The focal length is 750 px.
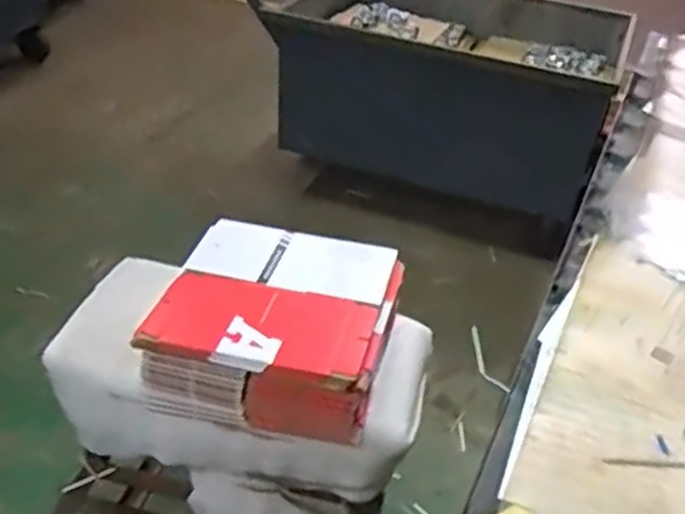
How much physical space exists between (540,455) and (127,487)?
1032mm

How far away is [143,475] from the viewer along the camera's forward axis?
5.125ft

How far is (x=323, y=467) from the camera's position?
1.207 m

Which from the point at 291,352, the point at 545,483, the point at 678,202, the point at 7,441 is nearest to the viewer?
the point at 545,483

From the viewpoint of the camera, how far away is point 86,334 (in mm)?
1286

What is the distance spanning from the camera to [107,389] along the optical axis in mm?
1229

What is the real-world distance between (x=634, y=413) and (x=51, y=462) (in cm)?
133.4

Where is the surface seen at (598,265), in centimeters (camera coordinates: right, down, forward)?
(37.4, 1.3, 107.5)

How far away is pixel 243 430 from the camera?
116.6 cm

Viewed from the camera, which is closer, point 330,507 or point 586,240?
point 586,240

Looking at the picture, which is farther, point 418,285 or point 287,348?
point 418,285

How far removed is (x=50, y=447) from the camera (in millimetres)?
1693

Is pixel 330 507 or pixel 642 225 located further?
pixel 330 507

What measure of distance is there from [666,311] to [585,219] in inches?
8.11

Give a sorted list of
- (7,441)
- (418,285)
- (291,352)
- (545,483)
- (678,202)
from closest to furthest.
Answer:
(545,483) < (291,352) < (678,202) < (7,441) < (418,285)

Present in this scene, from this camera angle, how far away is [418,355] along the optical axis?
1.307 meters

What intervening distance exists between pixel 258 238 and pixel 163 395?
0.304 metres

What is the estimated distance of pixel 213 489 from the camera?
1263mm

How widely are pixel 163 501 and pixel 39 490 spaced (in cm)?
33.1

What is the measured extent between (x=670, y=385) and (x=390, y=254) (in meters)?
0.522

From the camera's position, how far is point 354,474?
1210 mm

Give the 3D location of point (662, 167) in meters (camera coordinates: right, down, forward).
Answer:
(0.568, -0.158, 1.309)

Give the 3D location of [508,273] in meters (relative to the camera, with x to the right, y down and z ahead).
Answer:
(0.508, 0.054, 2.262)
